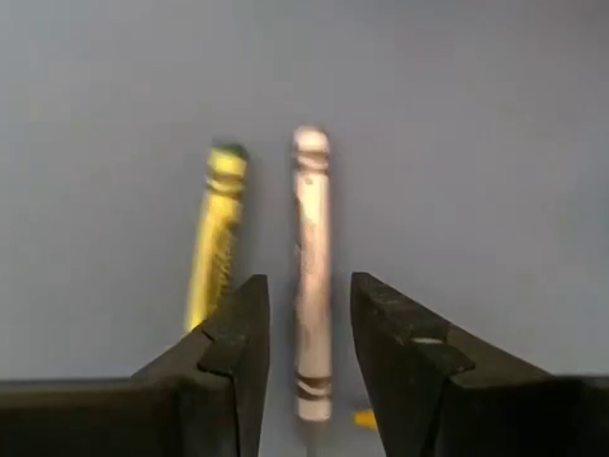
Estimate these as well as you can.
Query: If the photo were rotated 180 degrees, would the pale crayon located at (310,255) be to the right or left of the yellow crayon located at (212,241)?
Result: Left
Query: Which of the pale crayon located at (310,255) or the yellow crayon located at (212,241) would come nearer the other if slid rightward in the camera's view?
Result: The yellow crayon
